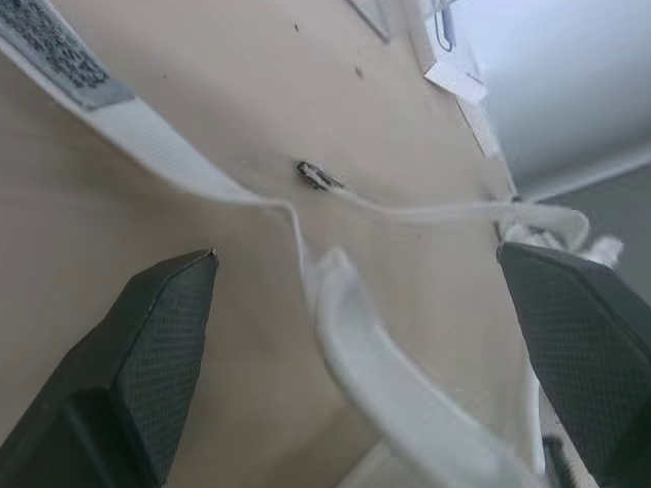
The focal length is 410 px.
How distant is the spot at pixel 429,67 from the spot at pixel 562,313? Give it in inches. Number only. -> 18.3
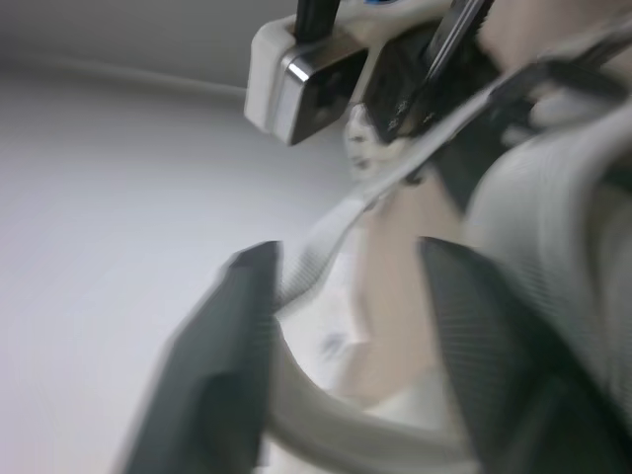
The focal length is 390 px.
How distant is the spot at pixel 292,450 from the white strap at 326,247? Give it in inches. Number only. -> 1.8
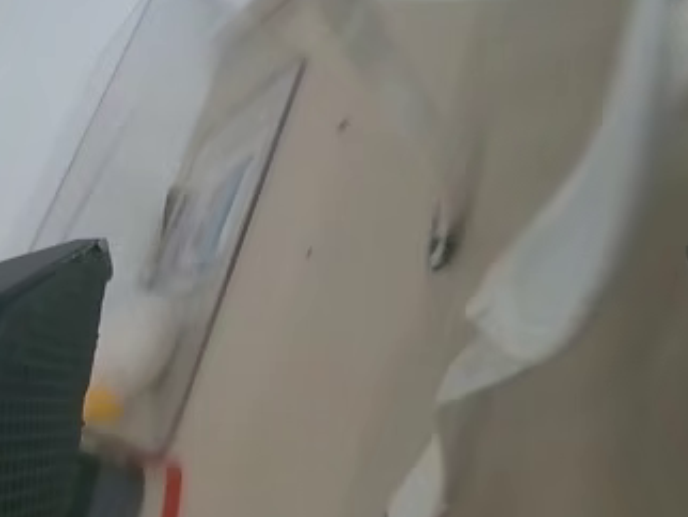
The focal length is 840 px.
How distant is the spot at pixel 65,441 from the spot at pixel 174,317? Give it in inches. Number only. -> 14.4
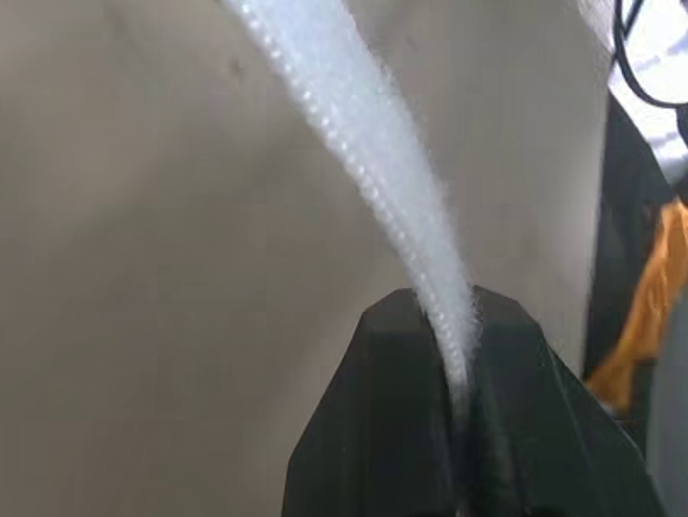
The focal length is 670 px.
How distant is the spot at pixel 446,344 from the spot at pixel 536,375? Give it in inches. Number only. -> 0.4
